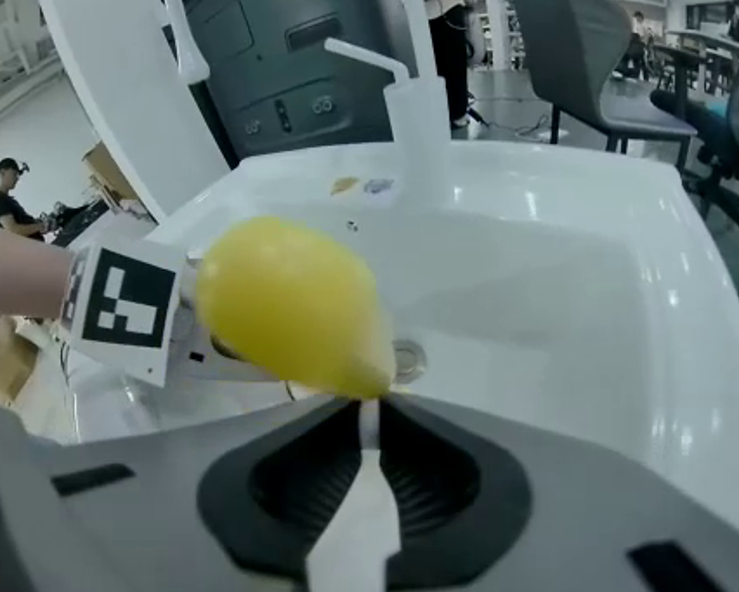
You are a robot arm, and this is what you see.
<question>What's the camera's distance to pixel x=307, y=72?
A) 12 inches B) 18 inches</question>
<answer>B</answer>
<question>Need depth of pixel x=252, y=54 from the camera.
A) 27 inches B) 7 inches C) 17 inches D) 11 inches</question>
<answer>C</answer>
<question>How far off is pixel x=432, y=127 from whoever took this picture?
A) 11 inches B) 8 inches</question>
<answer>B</answer>
<question>Can you tell how far pixel x=582, y=361 is from the camera?
A) 11 inches B) 5 inches C) 8 inches D) 15 inches</question>
<answer>C</answer>
<question>Is pixel x=259, y=138 farther from the camera than pixel x=588, y=210, or is it the other way around?
A) pixel x=588, y=210 B) pixel x=259, y=138</question>
<answer>B</answer>
